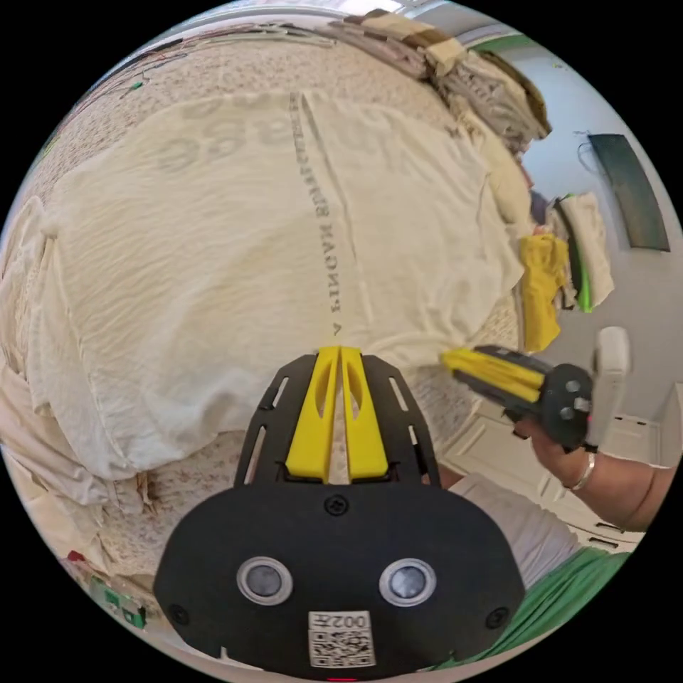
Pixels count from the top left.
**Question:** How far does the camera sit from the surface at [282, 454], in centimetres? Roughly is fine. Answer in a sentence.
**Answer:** The surface at [282, 454] has a depth from the camera of 6 cm.

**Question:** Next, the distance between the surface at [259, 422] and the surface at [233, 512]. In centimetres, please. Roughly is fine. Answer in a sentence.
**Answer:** A string stretched from the surface at [259, 422] to the surface at [233, 512] would measure 4 cm.

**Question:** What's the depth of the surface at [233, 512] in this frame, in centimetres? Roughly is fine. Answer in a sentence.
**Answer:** The range from the camera to the surface at [233, 512] is 4 cm.

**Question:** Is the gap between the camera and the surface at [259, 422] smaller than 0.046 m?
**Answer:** No

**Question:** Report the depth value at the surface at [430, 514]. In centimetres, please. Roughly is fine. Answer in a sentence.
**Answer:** The surface at [430, 514] has a depth from the camera of 4 cm.

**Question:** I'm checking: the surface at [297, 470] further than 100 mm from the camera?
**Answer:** No

